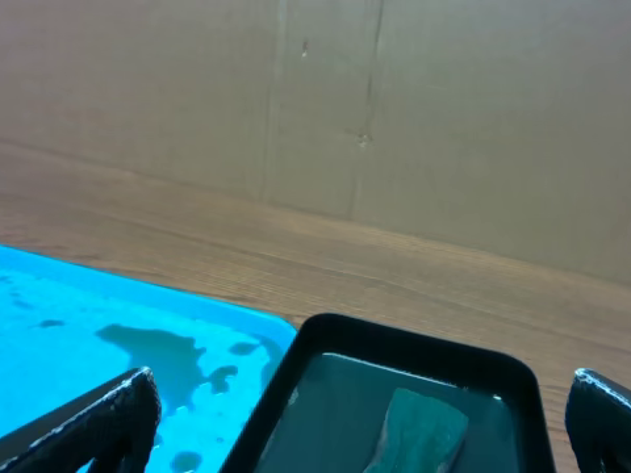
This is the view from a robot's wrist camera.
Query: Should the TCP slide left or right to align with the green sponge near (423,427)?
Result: Right.
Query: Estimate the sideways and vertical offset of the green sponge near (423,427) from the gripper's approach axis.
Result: Right by 1.6 inches and down by 6.4 inches.
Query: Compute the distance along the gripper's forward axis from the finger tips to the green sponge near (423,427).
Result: 5.2 inches.
